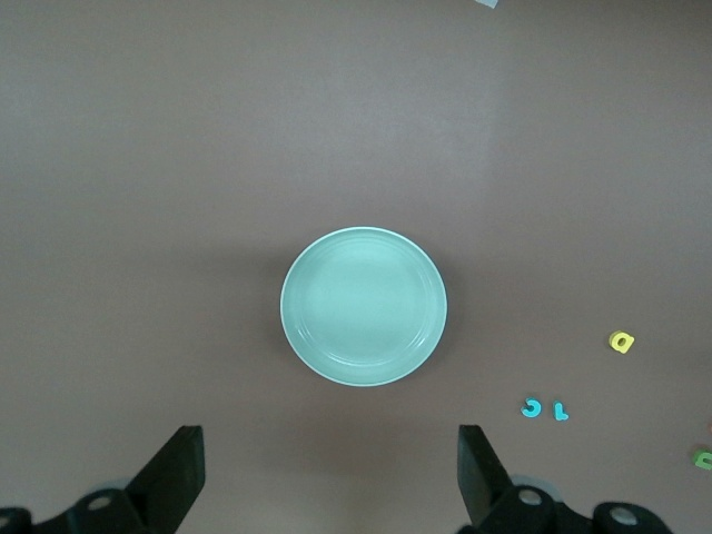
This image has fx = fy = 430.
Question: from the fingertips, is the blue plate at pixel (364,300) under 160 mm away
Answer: nope

